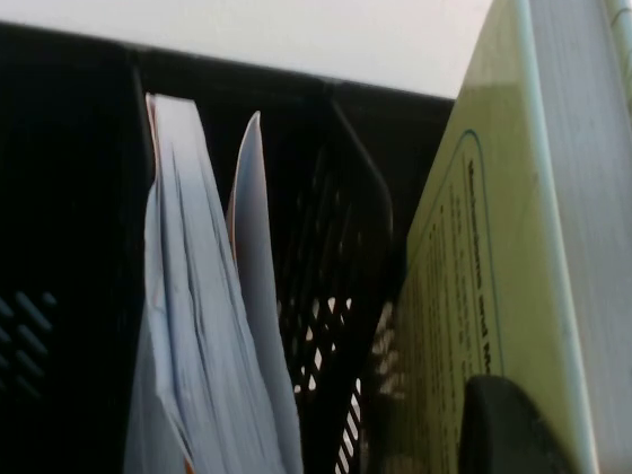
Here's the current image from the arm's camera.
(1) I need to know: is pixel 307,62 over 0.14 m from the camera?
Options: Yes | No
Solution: Yes
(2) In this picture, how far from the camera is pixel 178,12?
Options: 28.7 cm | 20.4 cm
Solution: 28.7 cm
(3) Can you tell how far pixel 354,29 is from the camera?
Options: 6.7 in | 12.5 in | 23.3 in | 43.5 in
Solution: 12.5 in
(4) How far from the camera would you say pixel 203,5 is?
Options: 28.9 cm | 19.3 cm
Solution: 28.9 cm
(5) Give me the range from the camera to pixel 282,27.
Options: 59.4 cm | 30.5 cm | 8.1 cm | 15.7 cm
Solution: 30.5 cm
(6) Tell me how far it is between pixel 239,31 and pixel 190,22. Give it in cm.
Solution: 2.2 cm.
